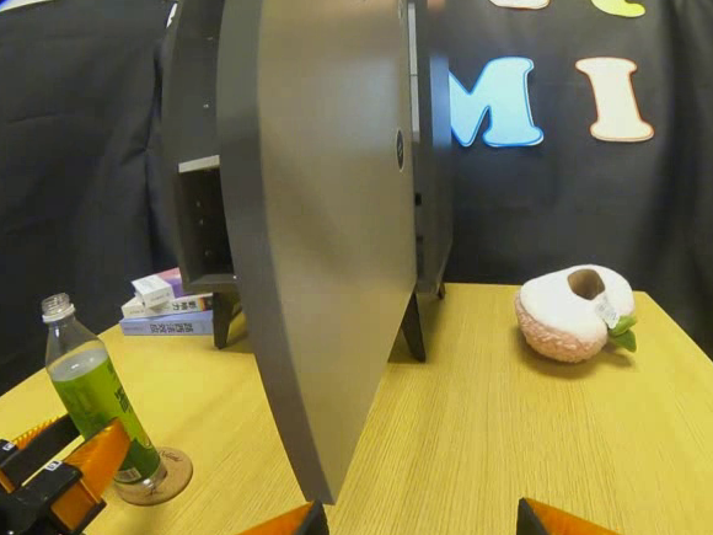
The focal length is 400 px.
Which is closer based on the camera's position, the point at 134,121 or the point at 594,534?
the point at 594,534

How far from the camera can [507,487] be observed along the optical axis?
26.2cm

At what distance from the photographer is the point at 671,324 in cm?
49.4

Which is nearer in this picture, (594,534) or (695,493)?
(594,534)

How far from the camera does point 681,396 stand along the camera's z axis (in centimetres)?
31.9

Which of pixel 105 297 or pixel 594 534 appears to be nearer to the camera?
pixel 594 534

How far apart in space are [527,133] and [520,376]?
629 millimetres

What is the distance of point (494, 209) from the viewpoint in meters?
0.812

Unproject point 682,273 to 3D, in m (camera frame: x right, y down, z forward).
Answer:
(0.744, -0.022, 0.685)

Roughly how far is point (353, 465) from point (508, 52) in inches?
39.54

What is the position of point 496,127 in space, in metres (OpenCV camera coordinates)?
(0.291, -0.367, 0.793)

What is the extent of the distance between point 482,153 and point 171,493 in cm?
86.6

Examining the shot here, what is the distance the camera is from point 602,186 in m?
0.732

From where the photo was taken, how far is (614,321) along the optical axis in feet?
1.355

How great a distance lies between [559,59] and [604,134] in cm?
25.1

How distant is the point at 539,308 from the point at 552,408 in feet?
0.486

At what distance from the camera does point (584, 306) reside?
41.9cm

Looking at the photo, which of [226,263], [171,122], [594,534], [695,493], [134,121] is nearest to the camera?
[594,534]

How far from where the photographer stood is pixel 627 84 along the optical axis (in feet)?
2.263

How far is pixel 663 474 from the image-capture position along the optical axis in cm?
22.1

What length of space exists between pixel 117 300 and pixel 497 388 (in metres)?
0.994

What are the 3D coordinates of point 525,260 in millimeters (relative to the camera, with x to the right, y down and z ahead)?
(365, -27, 804)

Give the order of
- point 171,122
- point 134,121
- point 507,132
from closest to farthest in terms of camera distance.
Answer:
1. point 171,122
2. point 507,132
3. point 134,121
